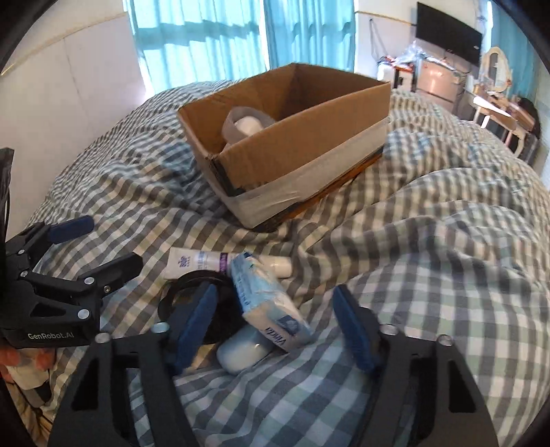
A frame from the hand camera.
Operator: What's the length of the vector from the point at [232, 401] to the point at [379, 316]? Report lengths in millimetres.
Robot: 96 mm
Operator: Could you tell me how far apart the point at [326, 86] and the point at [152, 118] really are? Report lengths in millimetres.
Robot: 356 mm
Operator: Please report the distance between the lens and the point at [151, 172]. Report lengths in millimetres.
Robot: 246 mm
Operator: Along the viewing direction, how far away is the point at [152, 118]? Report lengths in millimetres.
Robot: 355 mm
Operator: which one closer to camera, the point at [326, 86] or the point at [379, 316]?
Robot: the point at [379, 316]
